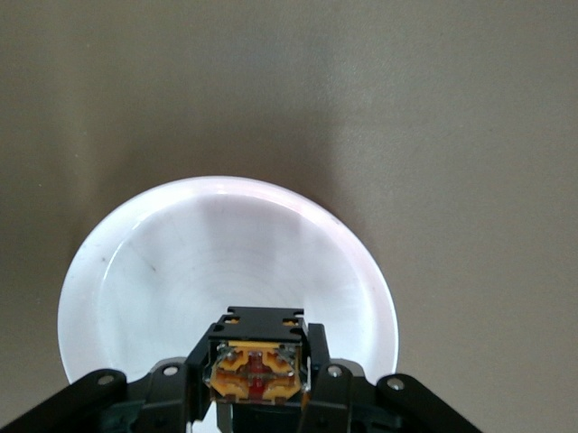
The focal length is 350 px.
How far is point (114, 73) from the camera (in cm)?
18.1
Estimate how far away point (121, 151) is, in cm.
18.9
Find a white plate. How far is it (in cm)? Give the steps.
Pixel: (200, 245)
Edge pixels: (65, 278), (384, 279)
Apparent span = sqrt((384 - 65)^2 + (279 - 278)^2) = 319 px
Real span ≈ 17.0 cm
Distance = focal length * real span / apparent span = 350 * 17.0 / 319 = 18.7 cm
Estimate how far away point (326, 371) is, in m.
0.12
